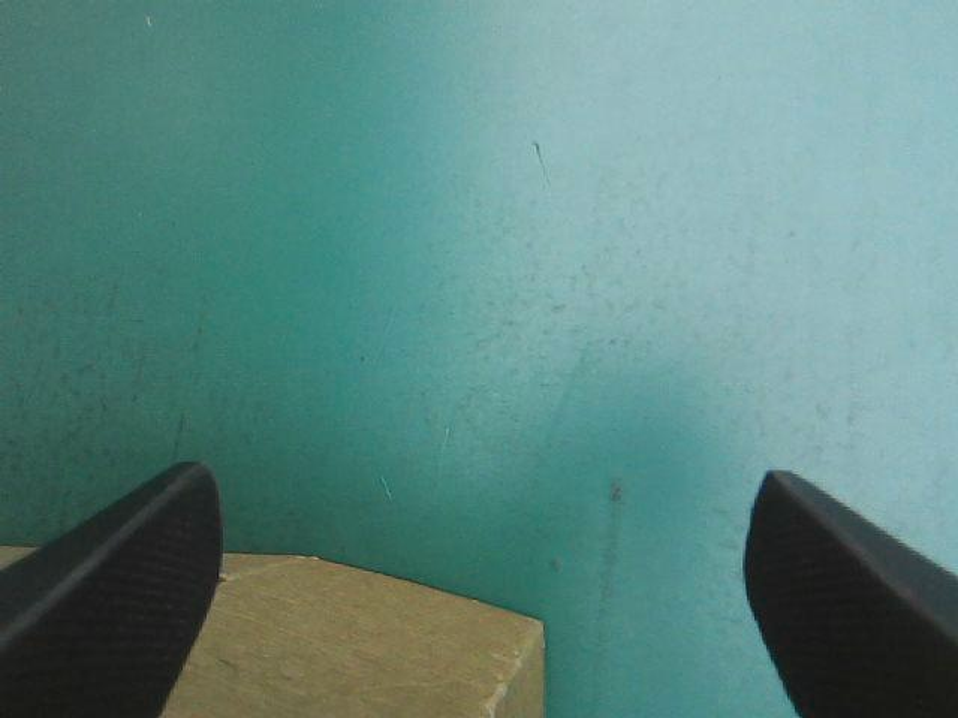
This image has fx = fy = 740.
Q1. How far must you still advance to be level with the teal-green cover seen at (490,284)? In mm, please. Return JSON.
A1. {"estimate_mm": 194}

